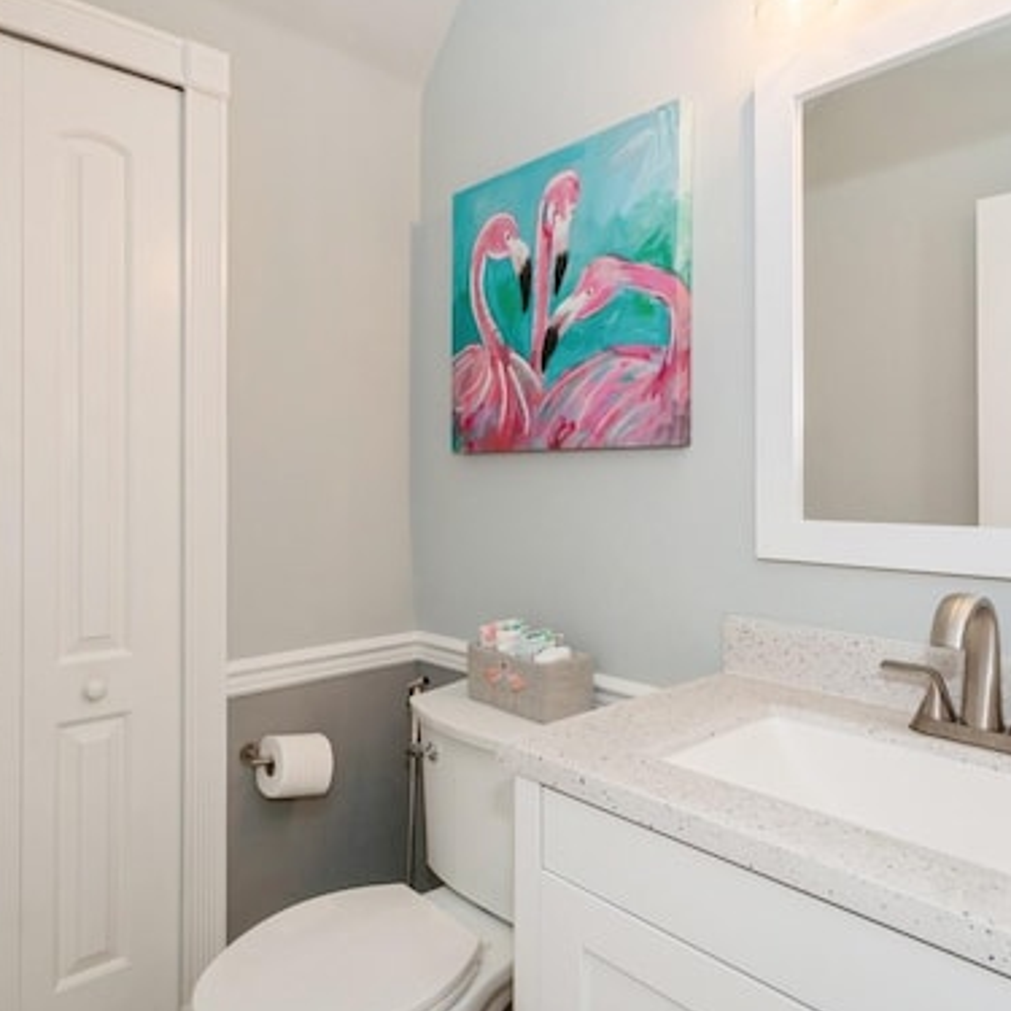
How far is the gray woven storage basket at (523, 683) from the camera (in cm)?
141.7
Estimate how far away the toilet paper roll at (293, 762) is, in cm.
160.1
